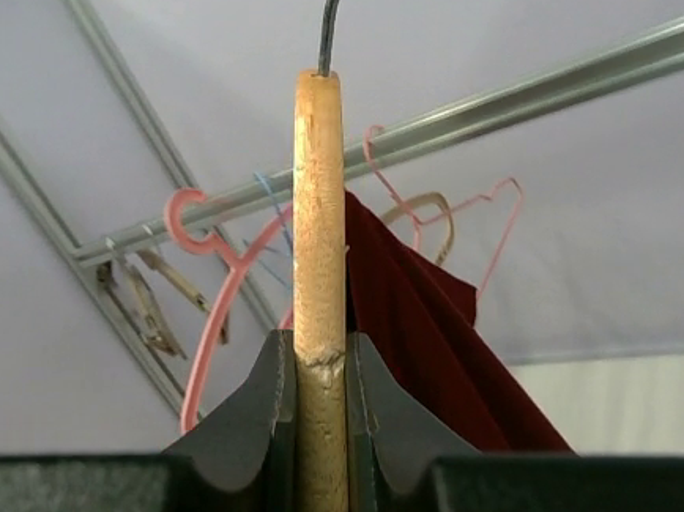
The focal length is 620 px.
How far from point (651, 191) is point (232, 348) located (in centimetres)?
78.9

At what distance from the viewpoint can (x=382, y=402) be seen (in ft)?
0.316

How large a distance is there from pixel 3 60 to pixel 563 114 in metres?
0.812

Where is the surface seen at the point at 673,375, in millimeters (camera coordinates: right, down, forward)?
(454, 164, 846)

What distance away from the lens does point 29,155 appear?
92.6 centimetres

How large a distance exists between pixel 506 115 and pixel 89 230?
742 millimetres

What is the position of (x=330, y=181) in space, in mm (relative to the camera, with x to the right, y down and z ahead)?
(-3, -16, 132)

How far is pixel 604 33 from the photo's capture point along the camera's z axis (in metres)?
0.722

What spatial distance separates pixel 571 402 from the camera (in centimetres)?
89.5

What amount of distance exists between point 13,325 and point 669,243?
2.992ft

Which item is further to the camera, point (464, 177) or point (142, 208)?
point (142, 208)

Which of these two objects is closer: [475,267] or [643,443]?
[643,443]

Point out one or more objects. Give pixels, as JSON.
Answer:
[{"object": "shirt", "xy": [427, 333]}]

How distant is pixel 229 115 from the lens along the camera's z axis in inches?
41.56

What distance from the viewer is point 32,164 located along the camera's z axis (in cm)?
88.2

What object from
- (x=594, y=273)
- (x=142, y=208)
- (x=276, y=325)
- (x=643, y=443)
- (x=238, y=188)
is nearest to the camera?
(x=238, y=188)

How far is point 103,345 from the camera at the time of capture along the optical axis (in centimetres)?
96.5

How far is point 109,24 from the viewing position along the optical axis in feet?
3.496
